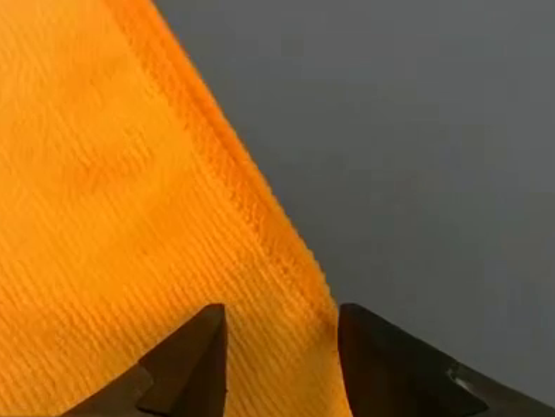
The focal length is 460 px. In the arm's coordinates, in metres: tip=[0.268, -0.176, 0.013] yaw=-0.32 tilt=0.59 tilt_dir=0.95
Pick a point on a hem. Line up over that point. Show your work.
Hem: pixel (271, 232)
Going straight down, the gripper lands at: (275, 327)
Offset right in the image ≈ -0.001 m
Offset up in the image ≈ 0.025 m
Image right, in the arm's axes = (cos(yaw), sin(yaw)) = (cos(-0.32), sin(-0.32)) = (0.949, -0.315)
Image up, in the arm's axes = (-sin(yaw), cos(yaw)) = (0.315, 0.949)
Move = offset right * image right + offset up * image up = -0.001 * (0.949, -0.315) + 0.025 * (0.315, 0.949) = (0.007, 0.024) m
Goal = tip + move = (0.268, -0.176) + (0.007, 0.024) = (0.275, -0.152) m
Distance to move = sqrt(0.007^2 + 0.024^2) = 0.025 m
Lined up before the move (within 0.02 m)? 0.025 >= 0.02, so no
